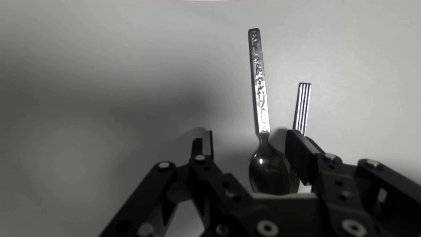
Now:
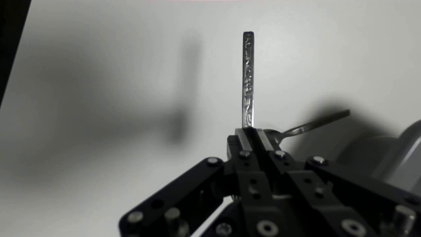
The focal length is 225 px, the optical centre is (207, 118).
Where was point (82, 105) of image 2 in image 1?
[15, 183]
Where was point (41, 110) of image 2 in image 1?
out of view
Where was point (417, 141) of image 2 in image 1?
out of view
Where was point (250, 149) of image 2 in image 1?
on the gripper
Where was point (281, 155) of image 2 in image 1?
on the gripper
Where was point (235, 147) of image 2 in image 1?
on the gripper
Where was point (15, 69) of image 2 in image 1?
out of view
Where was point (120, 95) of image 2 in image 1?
[63, 170]
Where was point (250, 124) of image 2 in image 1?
moved
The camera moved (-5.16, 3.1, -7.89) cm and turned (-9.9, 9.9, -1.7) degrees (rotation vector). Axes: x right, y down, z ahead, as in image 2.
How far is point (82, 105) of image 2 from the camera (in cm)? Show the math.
Match in image 1: (15, 183)
Lens distortion: small
Without the rotation = (15, 183) rotated by (9.9, -9.9, 1.7) degrees = (-57, 143)
Disparity in x = -57 - 82 = -139 px
Pixels from centre = -57 - 207 = -264 px
Depth = (focal length * move right - pixels from centre * move ahead) / disparity = (225 * (-5.16) - (-264) * (-7.89)) / (-139) = (-1161 - 2082.96) / (-139) = -3243.96 / (-139) = 23.3 cm
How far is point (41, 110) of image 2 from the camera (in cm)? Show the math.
Match in image 1: out of view, so can't triangulate
Depth: about 22.9 cm
